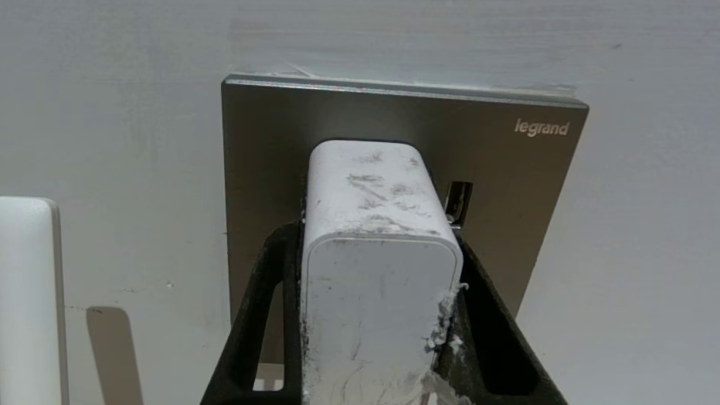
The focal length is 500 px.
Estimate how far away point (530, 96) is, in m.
0.121
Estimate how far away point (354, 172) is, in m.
0.108
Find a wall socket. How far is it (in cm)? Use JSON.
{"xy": [504, 179], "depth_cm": 12.6}
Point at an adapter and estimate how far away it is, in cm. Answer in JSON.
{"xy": [377, 287], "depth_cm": 9.3}
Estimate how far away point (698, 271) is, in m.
0.153
